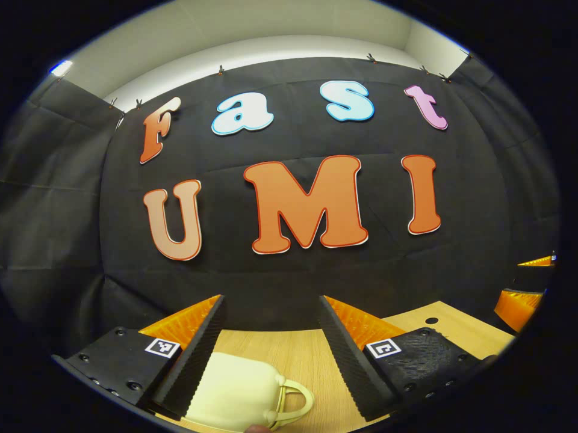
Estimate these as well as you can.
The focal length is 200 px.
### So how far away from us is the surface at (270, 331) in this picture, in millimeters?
The camera is 743 mm from the surface at (270, 331).

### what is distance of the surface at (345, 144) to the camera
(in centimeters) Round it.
I'd say 61 cm.

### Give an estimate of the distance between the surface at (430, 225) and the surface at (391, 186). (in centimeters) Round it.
Somewhere around 26 cm.

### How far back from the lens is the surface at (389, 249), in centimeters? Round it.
It's 64 cm away.

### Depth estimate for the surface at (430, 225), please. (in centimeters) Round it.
63 cm, roughly.

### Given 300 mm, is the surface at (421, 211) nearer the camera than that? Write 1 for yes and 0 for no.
0

